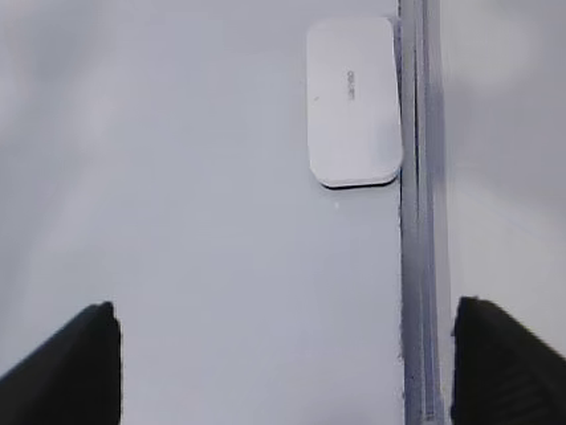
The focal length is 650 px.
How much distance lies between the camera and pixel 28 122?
514mm

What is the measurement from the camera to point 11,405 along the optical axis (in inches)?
3.29

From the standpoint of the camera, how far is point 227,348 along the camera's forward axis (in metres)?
0.41

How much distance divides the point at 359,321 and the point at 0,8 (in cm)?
41.6

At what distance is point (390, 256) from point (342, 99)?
111mm

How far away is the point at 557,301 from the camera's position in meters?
0.40

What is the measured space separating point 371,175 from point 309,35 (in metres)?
0.12

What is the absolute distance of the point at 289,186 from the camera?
453 mm

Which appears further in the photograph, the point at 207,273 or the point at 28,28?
the point at 28,28

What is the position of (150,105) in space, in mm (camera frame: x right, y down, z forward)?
(-102, -83, 502)

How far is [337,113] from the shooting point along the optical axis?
1.436 ft

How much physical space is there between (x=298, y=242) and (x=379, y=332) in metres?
0.08

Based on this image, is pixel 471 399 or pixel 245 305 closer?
pixel 471 399

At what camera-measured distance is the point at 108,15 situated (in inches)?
21.51

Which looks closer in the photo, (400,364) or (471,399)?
(471,399)

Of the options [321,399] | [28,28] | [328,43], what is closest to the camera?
[321,399]

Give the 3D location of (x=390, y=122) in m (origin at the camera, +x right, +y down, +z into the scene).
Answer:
(0.071, -0.060, 0.430)

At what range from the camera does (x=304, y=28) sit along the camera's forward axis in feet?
1.66

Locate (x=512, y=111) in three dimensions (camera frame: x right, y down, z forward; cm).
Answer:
(16.1, -7.1, 45.8)

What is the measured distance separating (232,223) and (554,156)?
223 mm

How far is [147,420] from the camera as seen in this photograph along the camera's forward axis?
1.327 feet

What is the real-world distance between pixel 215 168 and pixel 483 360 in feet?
1.24

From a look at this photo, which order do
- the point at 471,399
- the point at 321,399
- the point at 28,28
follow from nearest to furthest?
the point at 471,399, the point at 321,399, the point at 28,28
